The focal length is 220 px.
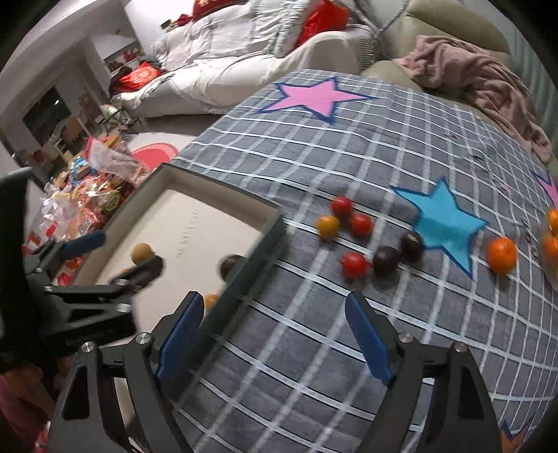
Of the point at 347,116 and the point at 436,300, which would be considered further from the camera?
the point at 347,116

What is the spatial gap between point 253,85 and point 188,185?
93.5 cm

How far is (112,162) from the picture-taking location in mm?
490

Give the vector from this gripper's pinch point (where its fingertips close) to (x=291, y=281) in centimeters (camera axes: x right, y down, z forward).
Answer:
(1.4, 0.1, 5.3)

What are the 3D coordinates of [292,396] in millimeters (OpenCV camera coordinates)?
(15, 123, 133)

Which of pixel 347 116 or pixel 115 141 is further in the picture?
pixel 115 141

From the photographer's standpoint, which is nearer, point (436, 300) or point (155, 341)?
point (155, 341)

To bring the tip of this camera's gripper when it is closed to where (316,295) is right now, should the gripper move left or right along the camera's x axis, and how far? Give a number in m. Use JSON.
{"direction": "right", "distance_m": 0.035}

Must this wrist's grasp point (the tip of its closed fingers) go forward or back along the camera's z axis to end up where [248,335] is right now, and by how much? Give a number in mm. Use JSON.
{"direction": "forward", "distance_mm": 36}

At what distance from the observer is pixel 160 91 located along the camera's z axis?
1280mm

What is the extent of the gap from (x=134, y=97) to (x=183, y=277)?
241.3 cm

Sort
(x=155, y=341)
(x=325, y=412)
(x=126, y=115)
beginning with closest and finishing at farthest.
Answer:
1. (x=155, y=341)
2. (x=325, y=412)
3. (x=126, y=115)

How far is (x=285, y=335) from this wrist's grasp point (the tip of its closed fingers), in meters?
0.052

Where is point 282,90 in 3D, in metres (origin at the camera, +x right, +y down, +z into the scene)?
(0.020, -0.320, 0.385)

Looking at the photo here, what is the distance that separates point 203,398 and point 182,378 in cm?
2.7

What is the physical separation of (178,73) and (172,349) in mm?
1919

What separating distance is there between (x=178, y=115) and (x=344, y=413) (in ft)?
7.904

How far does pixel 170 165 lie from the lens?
26.2 cm

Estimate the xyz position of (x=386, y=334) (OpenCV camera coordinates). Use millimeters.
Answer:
(47, 40, 75)

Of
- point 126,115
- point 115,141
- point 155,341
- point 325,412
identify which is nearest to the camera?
point 155,341

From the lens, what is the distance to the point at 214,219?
0.757ft

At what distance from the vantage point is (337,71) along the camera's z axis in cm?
62.4

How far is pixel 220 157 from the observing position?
29.3cm

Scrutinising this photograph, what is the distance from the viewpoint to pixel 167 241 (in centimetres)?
23.0

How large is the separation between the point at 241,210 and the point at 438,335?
0.225m

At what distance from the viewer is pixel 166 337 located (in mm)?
73

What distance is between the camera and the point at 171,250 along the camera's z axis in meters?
0.222
